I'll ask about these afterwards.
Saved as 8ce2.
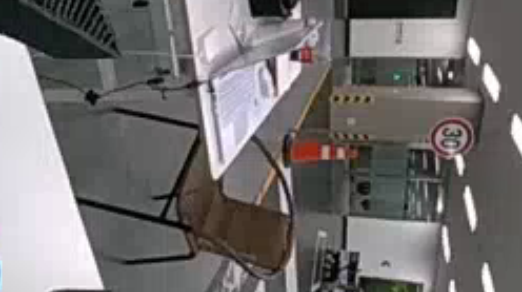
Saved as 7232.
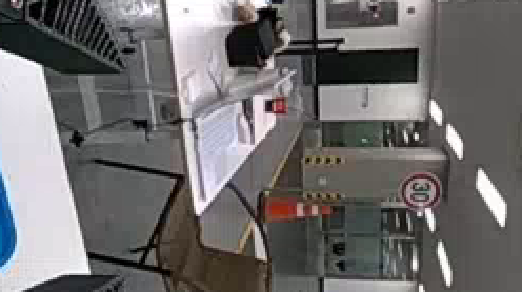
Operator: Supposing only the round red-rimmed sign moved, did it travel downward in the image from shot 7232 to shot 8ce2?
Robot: no
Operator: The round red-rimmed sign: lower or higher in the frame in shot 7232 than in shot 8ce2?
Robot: lower
